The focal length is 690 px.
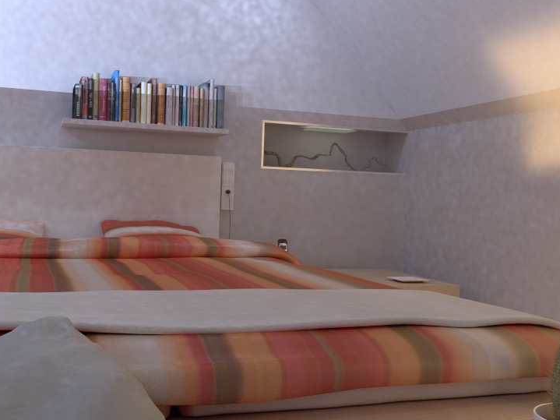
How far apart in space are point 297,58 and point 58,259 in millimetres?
2226

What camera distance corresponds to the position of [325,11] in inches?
171

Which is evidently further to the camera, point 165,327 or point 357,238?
point 357,238

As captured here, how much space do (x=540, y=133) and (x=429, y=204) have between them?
1.03 meters

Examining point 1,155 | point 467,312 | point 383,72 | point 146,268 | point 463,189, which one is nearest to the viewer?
point 467,312

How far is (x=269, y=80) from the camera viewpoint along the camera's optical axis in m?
4.28

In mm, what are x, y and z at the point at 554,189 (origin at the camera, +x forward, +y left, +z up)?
(3353, -1319, 97)

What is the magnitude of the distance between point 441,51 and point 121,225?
6.48ft

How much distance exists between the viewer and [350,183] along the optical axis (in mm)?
4494

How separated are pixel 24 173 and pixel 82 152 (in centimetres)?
33

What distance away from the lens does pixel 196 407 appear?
1.19 metres

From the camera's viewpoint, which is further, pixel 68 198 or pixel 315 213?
pixel 315 213

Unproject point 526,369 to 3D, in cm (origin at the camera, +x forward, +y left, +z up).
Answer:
(138, -49, -32)

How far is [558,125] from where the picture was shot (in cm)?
334

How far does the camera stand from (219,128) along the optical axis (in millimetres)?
3961

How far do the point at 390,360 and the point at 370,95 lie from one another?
3.43m

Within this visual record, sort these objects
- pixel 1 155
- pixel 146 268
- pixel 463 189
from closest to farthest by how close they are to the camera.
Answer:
pixel 146 268, pixel 1 155, pixel 463 189

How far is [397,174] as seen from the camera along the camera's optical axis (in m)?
4.62

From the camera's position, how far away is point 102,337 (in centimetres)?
122

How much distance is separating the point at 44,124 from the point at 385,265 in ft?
7.61

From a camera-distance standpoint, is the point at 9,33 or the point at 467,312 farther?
the point at 9,33

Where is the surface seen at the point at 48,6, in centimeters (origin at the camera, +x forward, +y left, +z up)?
(382, 128, 113)

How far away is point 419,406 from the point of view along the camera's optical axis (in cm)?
133
